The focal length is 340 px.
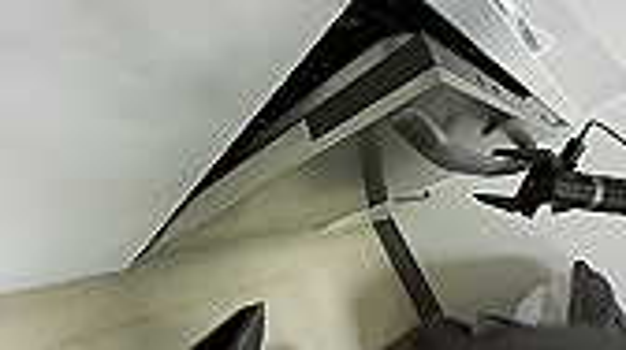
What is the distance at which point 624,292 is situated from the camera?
1056 millimetres

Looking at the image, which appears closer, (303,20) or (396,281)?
(303,20)

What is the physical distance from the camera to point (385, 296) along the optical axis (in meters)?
1.38

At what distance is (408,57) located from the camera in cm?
28.0

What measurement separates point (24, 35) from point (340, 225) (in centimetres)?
107.9

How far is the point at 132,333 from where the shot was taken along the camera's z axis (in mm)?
761

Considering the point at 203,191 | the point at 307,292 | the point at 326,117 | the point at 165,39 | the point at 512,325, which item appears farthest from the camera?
the point at 307,292

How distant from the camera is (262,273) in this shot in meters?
1.06

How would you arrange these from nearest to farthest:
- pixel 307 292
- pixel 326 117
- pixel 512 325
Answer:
pixel 512 325 → pixel 326 117 → pixel 307 292

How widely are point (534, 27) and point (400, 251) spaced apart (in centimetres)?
97.1

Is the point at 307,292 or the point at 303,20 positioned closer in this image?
the point at 303,20

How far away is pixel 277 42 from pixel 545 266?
1302 mm

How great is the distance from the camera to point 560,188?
0.56 metres

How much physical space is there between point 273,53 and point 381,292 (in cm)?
127.9

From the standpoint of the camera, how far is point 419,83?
0.28 meters

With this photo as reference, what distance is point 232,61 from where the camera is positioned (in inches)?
11.19

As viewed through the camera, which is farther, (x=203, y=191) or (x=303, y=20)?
(x=203, y=191)

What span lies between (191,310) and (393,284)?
89.7cm

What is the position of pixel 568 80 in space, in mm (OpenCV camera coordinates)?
(836, -311, 1106)

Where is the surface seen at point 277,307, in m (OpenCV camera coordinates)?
(-0.106, 0.402, 1.026)

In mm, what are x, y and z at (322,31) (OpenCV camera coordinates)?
(8, -120, 282)

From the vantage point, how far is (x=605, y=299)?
86.7 cm

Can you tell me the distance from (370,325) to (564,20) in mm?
1228
